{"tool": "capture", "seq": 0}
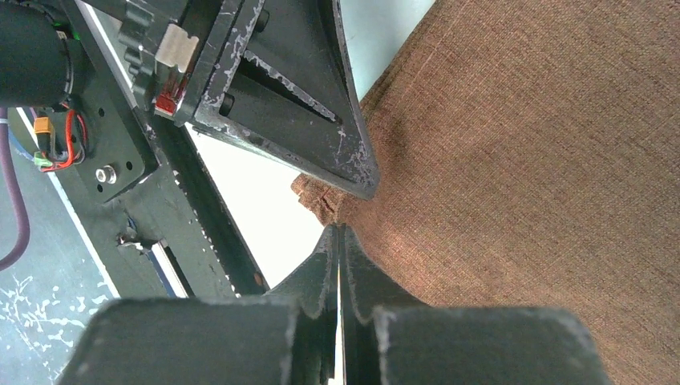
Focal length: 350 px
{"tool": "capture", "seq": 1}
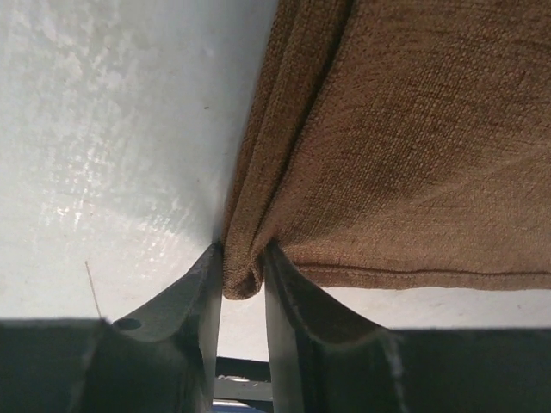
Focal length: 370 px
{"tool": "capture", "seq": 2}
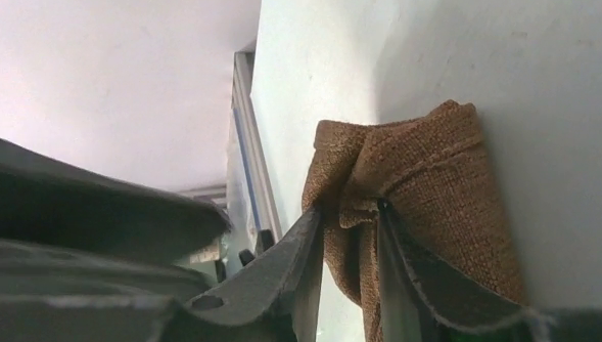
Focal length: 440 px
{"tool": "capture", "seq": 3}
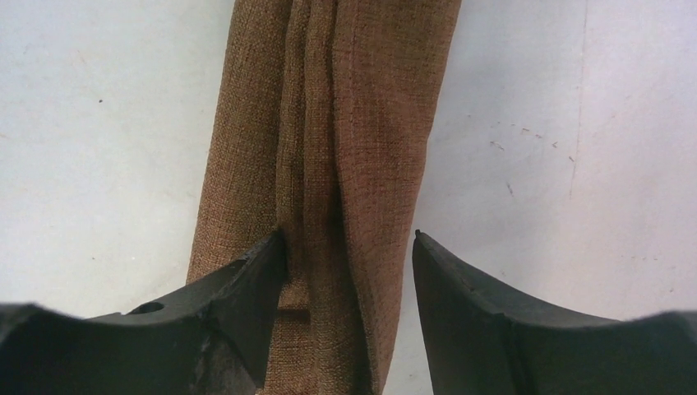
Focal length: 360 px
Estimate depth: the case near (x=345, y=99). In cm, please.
12.7 cm.
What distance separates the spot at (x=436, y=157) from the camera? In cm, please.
18.5 cm.
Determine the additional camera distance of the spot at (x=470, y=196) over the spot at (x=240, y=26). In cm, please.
7.6 cm.
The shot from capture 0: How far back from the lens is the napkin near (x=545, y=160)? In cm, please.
14.8 cm.
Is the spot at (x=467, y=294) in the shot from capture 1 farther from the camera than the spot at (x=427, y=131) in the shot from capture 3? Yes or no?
Yes.
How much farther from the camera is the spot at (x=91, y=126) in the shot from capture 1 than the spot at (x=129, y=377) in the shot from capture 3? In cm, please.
5.0 cm.
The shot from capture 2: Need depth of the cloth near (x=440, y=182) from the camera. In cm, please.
11.2 cm.
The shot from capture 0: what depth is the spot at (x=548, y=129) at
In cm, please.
14.5 cm.
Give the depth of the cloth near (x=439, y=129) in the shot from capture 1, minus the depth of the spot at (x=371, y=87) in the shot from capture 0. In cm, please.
-5.6 cm.
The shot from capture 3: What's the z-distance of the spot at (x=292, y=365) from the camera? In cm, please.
16.5 cm.
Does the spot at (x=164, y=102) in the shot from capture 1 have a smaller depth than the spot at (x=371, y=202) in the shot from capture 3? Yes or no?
Yes.
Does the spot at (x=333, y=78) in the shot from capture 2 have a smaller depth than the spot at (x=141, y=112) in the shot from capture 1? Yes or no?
No.
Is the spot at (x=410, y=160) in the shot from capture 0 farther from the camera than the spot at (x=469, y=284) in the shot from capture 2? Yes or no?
Yes.
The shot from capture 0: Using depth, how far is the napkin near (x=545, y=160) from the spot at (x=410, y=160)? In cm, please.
5.8 cm.
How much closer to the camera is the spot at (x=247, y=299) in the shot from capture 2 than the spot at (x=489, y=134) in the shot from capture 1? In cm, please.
4.0 cm.
